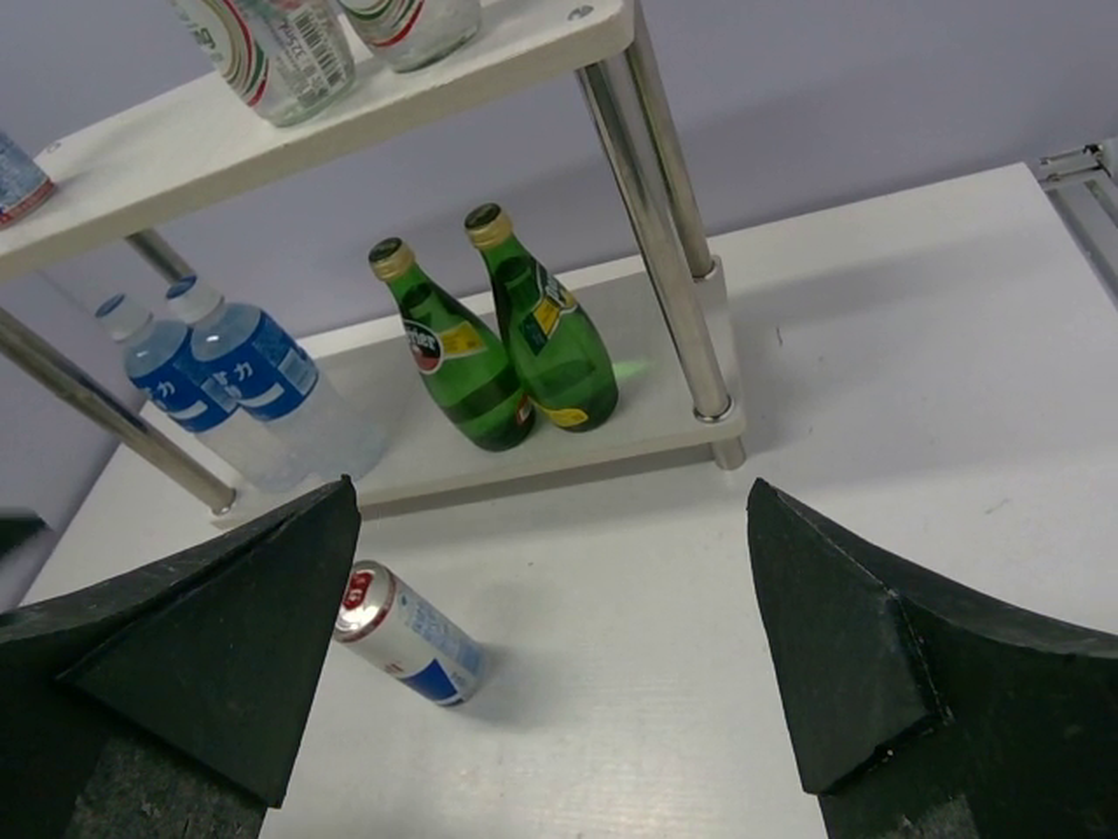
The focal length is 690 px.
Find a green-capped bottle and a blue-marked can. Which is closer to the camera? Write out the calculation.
Green-capped bottle: at (460, 357), depth ≈ 48.1 cm
Blue-marked can: at (386, 621), depth ≈ 41.2 cm
Compare the depths: 41.2 < 48.1
Closer to the camera: blue-marked can
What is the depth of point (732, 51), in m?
0.604
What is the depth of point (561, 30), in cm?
30.0
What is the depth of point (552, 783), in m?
0.441
